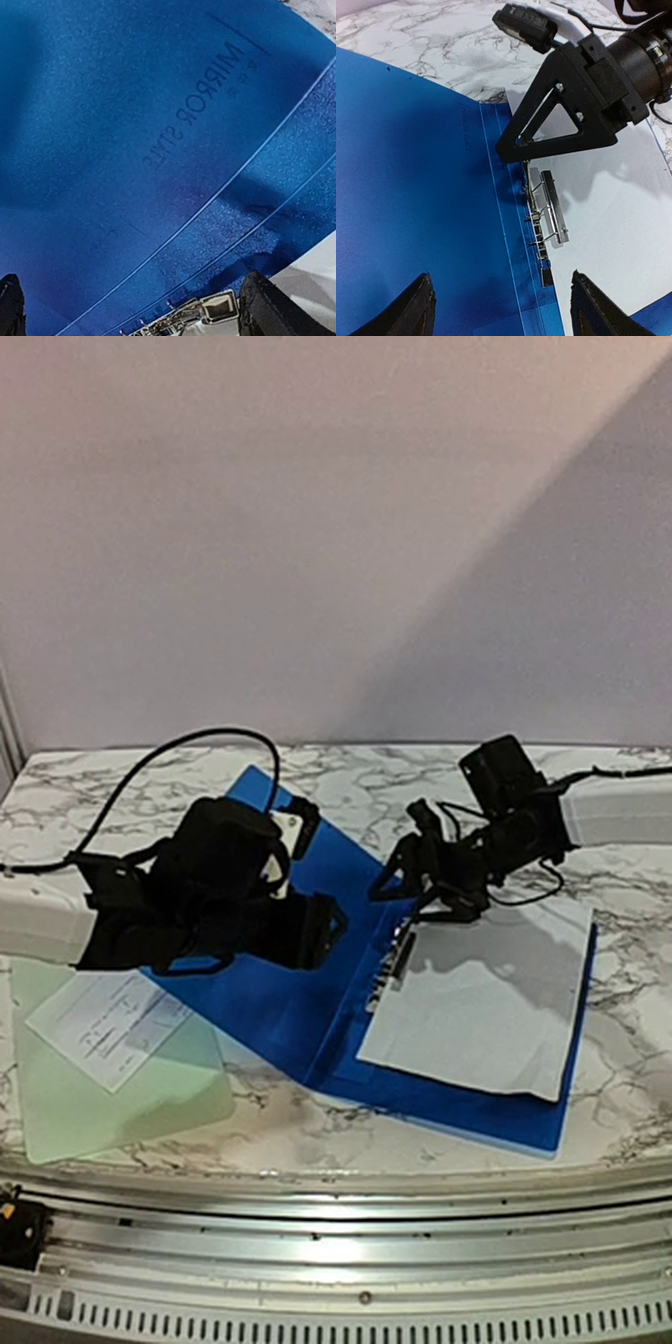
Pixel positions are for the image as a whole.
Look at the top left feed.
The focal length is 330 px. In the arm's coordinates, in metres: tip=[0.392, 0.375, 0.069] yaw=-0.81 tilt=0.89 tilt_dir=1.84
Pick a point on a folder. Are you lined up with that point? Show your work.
Folder: at (58, 84)
Spot straight below the gripper: (206, 251)
Offset right in the picture ~ -0.034 m
Offset up in the picture ~ 0.064 m
Picture right, in the arm's axes = (cos(yaw), sin(yaw)) = (cos(-0.81), sin(-0.81)) = (0.689, -0.724)
Picture up, in the arm's axes = (-sin(yaw), cos(yaw)) = (0.724, 0.689)
Move = offset right * picture right + offset up * picture up = -0.034 * (0.689, -0.724) + 0.064 * (0.724, 0.689) = (0.023, 0.069) m
Goal = tip + move = (0.392, 0.375) + (0.023, 0.069) = (0.415, 0.444) m
Length of the move = sqrt(0.023**2 + 0.069**2) = 0.073 m
Lined up (within 0.02 m)? 0.073 >= 0.02, so no
